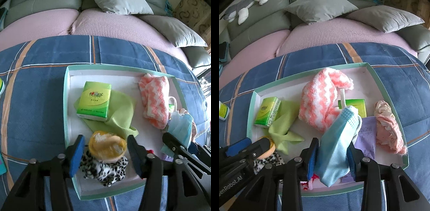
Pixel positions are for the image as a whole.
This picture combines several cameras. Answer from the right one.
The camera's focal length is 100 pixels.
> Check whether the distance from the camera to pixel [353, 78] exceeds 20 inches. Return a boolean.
false
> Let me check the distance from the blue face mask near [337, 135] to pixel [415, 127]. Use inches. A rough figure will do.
In the real scene, the blue face mask near [337, 135] and pixel [415, 127] are separated by 7 inches, point to point.
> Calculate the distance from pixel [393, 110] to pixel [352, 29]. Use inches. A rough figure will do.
From pixel [393, 110] to pixel [352, 29] it is 17 inches.
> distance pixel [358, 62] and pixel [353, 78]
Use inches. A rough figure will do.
Pixel [358, 62] and pixel [353, 78] are 3 inches apart.
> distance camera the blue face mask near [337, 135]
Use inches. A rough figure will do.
Relative to the camera, the blue face mask near [337, 135] sits at a depth of 4 inches.
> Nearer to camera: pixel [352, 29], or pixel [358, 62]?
Between pixel [352, 29] and pixel [358, 62], the one that comes first in depth is pixel [358, 62].
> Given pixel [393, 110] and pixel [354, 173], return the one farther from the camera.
Comparing pixel [393, 110] with pixel [354, 173], the object at greater depth is pixel [393, 110].
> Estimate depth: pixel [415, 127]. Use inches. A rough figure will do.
Pixel [415, 127] lies at roughly 6 inches from the camera.
